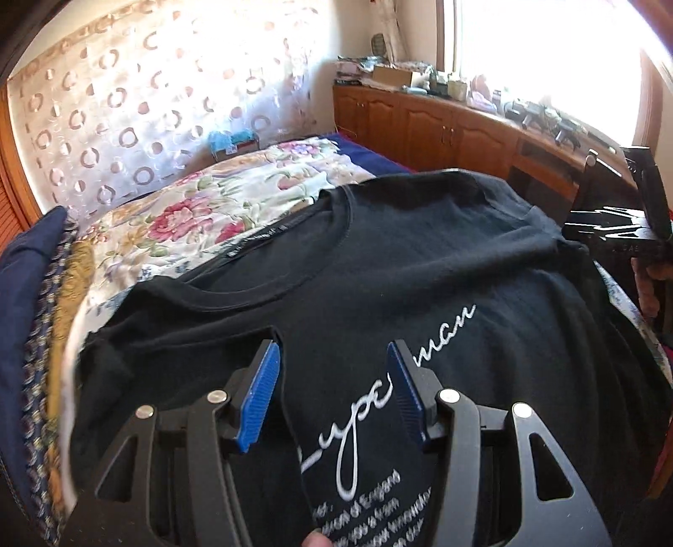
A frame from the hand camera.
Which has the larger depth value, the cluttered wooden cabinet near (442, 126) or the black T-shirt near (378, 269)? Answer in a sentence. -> Given the cluttered wooden cabinet near (442, 126) and the black T-shirt near (378, 269), the farther one from the lens is the cluttered wooden cabinet.
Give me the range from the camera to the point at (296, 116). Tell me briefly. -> The point at (296, 116) appears at a camera distance of 169.2cm.
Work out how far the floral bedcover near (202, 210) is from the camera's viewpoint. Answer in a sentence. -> The camera sees the floral bedcover near (202, 210) at a depth of 81.4cm.
